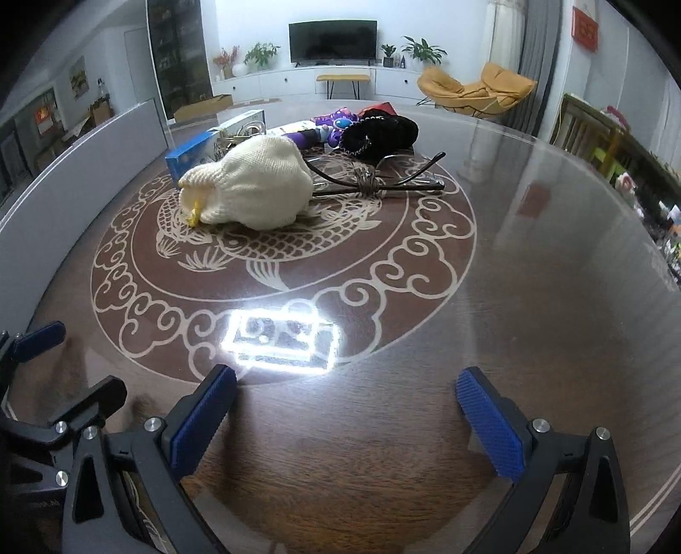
Camera-to-spot at [408, 197] range in cm?
Answer: 18.8
Which is closest to the camera between the spot at [459, 145] and the spot at [210, 318]?
Answer: spot at [210, 318]
Depth reading at the spot at [201, 449] in cm?
Answer: 6.6
